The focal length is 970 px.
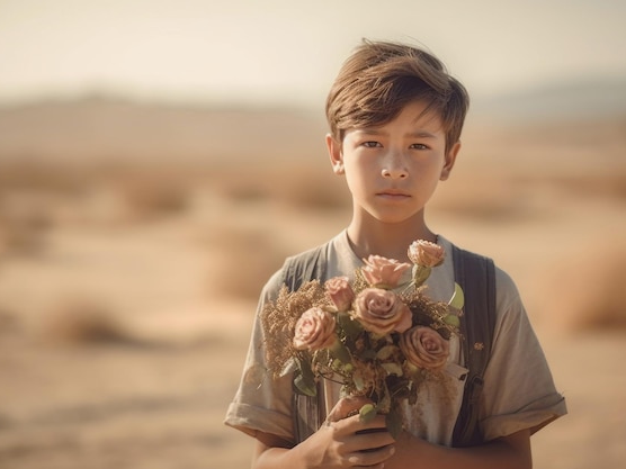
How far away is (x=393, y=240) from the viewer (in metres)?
2.45

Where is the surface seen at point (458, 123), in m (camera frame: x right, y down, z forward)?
(0.37, -0.28, 2.48)

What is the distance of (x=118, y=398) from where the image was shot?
9.12 m

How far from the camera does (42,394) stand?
927 centimetres

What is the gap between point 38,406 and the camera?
879 centimetres

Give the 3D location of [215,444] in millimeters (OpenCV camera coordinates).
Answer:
(-763, 1649, 7599)

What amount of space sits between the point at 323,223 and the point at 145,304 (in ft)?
37.1

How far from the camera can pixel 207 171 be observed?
166ft

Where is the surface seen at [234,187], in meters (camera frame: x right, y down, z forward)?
(-2.90, -1.75, 35.97)

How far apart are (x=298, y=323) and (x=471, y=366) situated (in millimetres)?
537

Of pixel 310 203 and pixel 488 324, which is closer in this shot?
pixel 488 324

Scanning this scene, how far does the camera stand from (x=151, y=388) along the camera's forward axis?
942cm

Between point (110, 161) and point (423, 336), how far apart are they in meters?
61.7

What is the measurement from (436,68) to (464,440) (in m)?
0.93

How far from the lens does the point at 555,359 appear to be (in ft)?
32.8

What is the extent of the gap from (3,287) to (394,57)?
14.5 meters

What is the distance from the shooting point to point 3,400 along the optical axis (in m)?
8.97

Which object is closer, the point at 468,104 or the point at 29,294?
the point at 468,104

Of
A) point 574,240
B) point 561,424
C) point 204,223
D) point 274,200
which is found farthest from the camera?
point 274,200

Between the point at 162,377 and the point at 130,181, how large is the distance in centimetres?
2542

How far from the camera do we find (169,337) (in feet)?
39.0

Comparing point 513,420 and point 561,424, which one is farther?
point 561,424

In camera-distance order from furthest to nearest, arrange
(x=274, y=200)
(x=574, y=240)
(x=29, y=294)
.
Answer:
(x=274, y=200), (x=574, y=240), (x=29, y=294)
